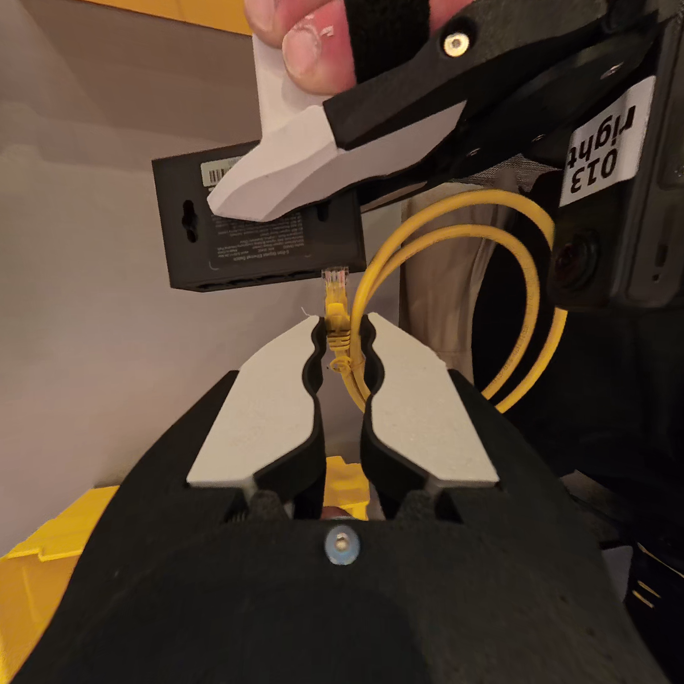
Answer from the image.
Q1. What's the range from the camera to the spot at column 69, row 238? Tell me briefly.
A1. 26.9 cm or so.

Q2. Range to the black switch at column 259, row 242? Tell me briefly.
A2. Estimated at 11.6 cm.

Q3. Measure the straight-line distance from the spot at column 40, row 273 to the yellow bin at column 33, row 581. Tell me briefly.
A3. Roughly 25.8 cm.

